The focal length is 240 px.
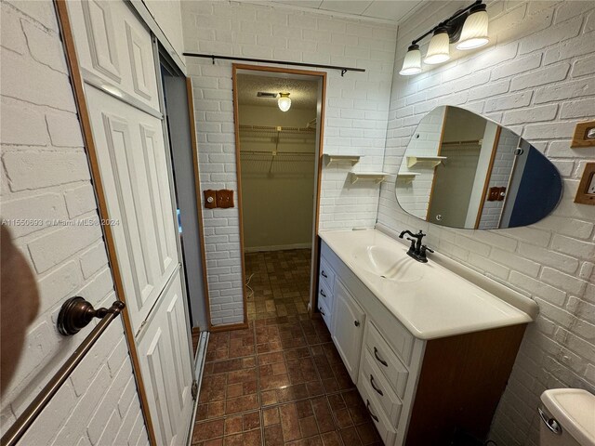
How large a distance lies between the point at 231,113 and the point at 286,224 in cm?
234

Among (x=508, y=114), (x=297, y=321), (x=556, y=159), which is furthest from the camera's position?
(x=297, y=321)

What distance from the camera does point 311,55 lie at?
1696mm

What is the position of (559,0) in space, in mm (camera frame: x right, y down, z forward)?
(982, -835, 901)

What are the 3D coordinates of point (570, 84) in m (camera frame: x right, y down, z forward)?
(1.01, -0.51, 0.89)

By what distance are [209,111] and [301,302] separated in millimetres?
1939

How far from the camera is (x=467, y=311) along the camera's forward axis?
1.04m

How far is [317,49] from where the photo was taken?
170cm

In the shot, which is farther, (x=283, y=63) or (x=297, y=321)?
(x=297, y=321)

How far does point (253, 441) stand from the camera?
132 cm

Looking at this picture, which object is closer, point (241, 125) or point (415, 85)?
point (415, 85)

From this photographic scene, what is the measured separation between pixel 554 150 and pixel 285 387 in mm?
1896

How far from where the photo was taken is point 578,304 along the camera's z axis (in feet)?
2.89

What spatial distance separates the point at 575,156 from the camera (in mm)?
877

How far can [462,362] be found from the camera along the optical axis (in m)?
0.99

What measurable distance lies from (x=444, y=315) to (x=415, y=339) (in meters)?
0.18

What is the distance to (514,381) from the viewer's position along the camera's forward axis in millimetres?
1094

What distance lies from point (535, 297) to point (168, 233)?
5.43 ft

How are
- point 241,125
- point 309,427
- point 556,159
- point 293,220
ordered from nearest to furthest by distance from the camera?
point 556,159 < point 309,427 < point 241,125 < point 293,220

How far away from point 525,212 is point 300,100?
2.59 m

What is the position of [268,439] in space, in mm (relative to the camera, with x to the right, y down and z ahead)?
(-162, 1203, 1332)

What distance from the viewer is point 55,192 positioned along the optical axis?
1.54 feet

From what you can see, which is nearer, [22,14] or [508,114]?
[22,14]
